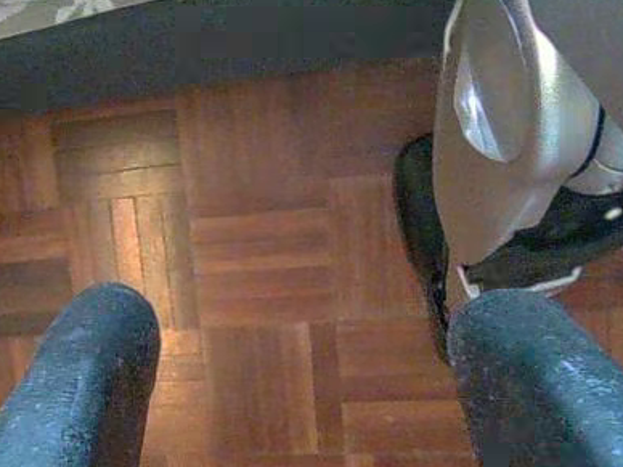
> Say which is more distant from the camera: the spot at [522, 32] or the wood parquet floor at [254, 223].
The more distant is the wood parquet floor at [254, 223].
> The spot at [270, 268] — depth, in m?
Estimated at 0.645 meters.
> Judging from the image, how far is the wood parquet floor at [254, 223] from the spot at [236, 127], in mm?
Just about 96 millimeters.
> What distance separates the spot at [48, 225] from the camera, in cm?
Roughly 66.3 centimeters.
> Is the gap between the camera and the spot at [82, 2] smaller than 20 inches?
yes
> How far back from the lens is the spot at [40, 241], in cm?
The camera is 66.5 centimeters from the spot at [40, 241].
